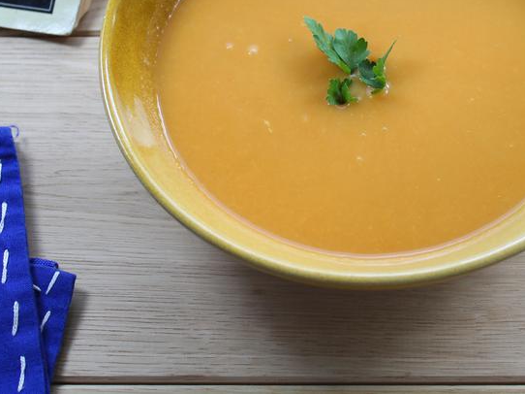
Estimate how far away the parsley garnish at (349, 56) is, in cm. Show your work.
Edge pixels: (314, 42), (395, 43)
True span ≈ 3.3 cm
Apparent span = √((395 - 314)² + (43 - 42)²) = 81 px
Focal length ≈ 1480 px
Distance = focal length × true span / apparent span = 1480 × 3.3 / 81 = 60.3 cm
